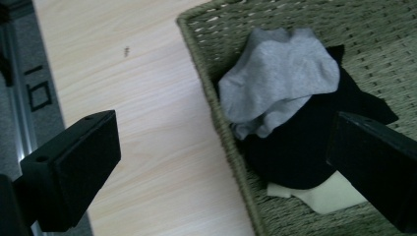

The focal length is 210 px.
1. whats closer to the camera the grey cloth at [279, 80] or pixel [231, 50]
Looks like the grey cloth at [279, 80].
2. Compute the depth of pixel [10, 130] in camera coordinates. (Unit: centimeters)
It's about 101.3 cm away.
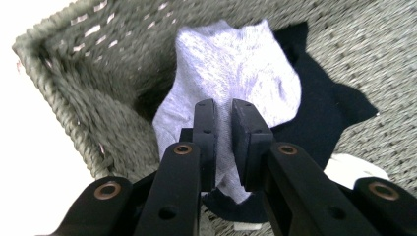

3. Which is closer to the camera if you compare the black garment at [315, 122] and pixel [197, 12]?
pixel [197, 12]
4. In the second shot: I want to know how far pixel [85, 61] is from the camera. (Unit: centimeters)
It's roughly 11.7 cm from the lens.
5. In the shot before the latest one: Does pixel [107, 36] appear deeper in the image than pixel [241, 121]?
Yes.
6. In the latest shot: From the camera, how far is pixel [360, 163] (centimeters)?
That's 19.3 cm.
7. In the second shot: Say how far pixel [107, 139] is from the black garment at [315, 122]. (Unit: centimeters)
15.7 cm
